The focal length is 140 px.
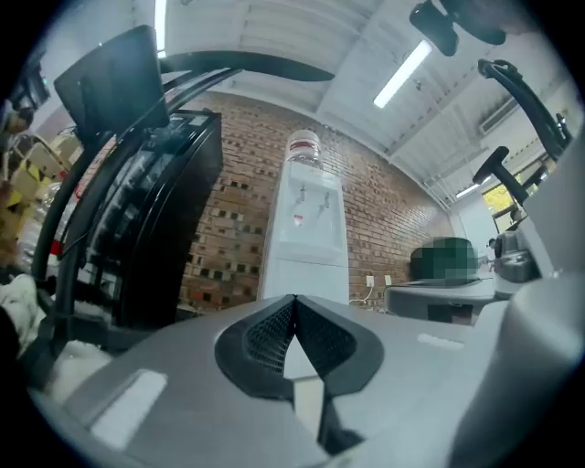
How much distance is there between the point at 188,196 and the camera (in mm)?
502

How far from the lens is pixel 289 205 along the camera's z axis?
0.521 meters

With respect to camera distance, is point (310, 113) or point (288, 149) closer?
point (288, 149)

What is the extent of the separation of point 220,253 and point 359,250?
3.281 ft

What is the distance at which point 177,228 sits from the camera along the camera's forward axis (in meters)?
0.465

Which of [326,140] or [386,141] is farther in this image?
[386,141]

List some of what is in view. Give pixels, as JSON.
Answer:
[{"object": "dispenser", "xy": [306, 239]}]

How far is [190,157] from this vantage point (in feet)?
1.383

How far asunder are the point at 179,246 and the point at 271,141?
1131 millimetres

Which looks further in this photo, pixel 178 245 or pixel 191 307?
pixel 191 307

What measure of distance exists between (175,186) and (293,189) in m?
0.444

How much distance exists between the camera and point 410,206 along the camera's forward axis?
5.768ft

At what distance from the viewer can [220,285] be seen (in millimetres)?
647

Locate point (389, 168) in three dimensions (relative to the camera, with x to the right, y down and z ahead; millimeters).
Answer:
(1589, -1054, 1910)

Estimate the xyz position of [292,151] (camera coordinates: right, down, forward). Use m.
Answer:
(-0.013, -0.470, 0.736)

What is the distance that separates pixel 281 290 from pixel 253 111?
5.876ft

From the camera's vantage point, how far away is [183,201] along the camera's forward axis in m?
0.467

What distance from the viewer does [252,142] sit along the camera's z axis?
3.433 ft
